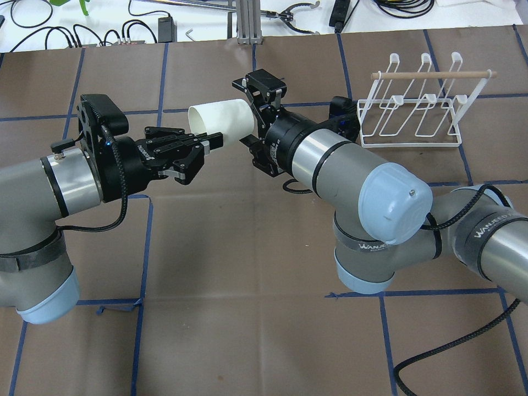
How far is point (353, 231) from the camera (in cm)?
42.9
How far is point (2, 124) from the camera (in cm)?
100.2
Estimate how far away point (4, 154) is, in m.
0.971
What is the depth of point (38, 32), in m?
1.243
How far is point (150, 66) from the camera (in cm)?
105.7
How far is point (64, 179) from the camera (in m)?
0.432
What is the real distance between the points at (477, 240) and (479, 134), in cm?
60.8
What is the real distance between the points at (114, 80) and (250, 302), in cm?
69.9
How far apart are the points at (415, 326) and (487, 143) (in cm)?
47.4
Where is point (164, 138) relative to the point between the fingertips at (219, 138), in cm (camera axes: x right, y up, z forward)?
-7.2, -0.6, -3.7
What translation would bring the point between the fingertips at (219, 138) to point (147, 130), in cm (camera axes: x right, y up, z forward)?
-10.2, 0.9, -1.2
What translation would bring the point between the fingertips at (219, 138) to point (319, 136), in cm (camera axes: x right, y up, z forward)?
12.6, -1.5, -10.7
